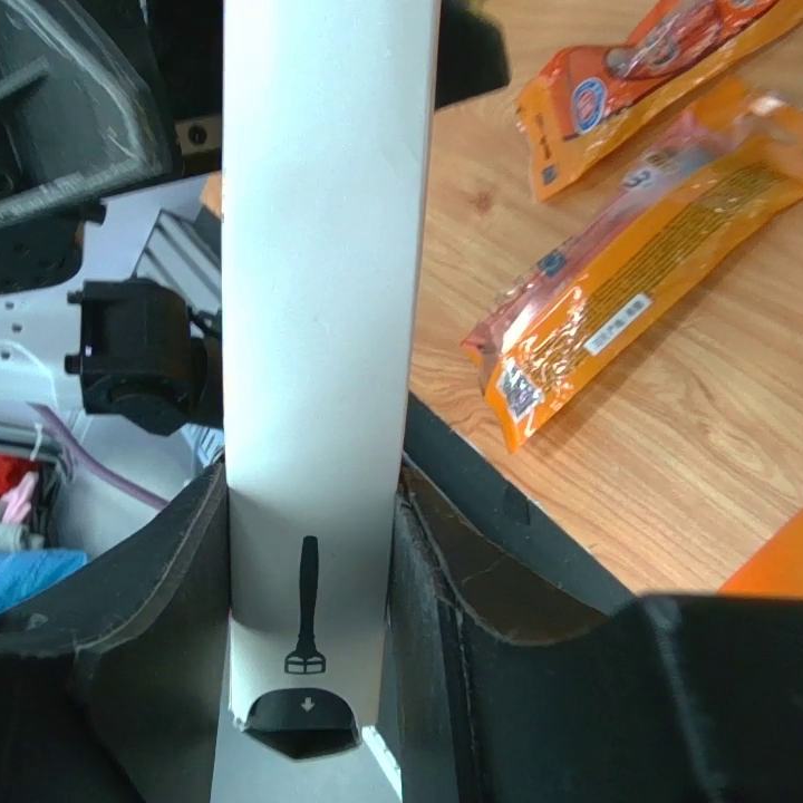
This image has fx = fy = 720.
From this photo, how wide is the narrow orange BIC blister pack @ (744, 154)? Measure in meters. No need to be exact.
0.05 meters.

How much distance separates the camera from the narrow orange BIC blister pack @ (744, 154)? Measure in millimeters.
301 millimeters.

